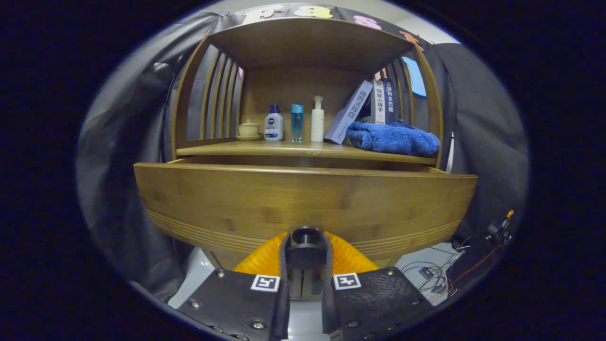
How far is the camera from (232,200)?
0.152 m

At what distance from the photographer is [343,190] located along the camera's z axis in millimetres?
140

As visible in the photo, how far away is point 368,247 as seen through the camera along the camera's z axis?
0.160 metres

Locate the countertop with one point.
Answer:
[265,149]

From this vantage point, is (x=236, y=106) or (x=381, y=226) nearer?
(x=381, y=226)

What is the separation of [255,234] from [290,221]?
4.9 cm

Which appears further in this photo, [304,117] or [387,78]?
[304,117]

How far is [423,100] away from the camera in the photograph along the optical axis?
0.559 metres

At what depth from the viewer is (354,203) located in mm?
144

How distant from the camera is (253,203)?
15.1 cm

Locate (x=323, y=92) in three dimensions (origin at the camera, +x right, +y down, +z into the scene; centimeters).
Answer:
(6.6, -38.3, 52.5)

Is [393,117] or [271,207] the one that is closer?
[271,207]

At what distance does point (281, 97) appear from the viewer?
0.532 m

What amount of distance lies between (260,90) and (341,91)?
325 mm

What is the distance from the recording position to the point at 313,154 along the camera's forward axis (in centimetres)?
22.4

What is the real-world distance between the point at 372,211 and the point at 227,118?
555 millimetres

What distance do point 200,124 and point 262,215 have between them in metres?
0.628

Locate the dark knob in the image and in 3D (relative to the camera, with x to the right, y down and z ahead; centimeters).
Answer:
(306, 248), at (0.0, 6.8, 11.6)

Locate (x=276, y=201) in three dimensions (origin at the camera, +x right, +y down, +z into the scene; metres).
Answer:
(-0.029, 0.028, 0.148)
